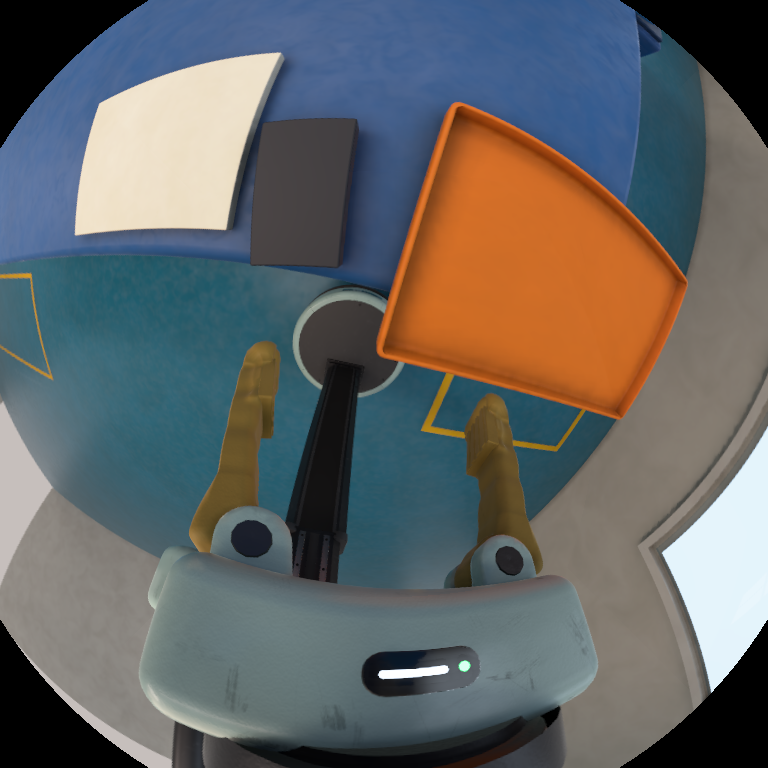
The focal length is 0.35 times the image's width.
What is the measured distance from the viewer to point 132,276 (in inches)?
35.20

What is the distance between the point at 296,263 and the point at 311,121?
14.3 centimetres

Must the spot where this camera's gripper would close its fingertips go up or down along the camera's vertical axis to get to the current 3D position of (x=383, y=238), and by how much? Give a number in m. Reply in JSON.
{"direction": "up", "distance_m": 0.150}

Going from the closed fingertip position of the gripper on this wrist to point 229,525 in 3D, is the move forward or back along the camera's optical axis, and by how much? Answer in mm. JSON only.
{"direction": "back", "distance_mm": 88}

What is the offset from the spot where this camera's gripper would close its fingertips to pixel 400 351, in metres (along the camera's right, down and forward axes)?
(0.020, -0.039, 0.160)

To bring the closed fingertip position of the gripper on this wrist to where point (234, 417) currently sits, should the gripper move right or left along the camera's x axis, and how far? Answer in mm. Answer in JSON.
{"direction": "left", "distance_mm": 47}

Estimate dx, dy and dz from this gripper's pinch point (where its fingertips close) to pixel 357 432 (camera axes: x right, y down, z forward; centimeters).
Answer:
(-13.9, 25.4, 128.6)

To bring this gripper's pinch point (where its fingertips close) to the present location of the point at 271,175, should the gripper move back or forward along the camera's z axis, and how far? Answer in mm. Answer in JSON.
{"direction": "forward", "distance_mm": 45}

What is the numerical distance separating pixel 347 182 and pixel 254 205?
0.089 m

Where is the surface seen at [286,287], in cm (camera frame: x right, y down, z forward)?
(-40.0, -39.6, 101.8)

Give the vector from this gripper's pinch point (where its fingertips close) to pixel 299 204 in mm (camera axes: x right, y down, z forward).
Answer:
(-74, -165, 63)

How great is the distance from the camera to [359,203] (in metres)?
0.226

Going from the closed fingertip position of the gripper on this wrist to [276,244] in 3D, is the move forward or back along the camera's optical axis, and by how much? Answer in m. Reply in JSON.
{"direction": "forward", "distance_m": 0.081}

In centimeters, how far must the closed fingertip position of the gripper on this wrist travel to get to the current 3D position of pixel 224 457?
8.4

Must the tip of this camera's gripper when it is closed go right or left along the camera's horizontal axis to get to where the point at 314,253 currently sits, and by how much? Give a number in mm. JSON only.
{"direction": "left", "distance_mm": 62}

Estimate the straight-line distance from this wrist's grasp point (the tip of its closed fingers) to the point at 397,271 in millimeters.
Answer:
162

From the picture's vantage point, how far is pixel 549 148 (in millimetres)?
161

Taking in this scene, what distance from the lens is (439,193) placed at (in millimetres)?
217

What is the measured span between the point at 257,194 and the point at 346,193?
0.277ft

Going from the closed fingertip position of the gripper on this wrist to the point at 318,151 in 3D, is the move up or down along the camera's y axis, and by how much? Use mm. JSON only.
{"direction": "up", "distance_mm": 209}
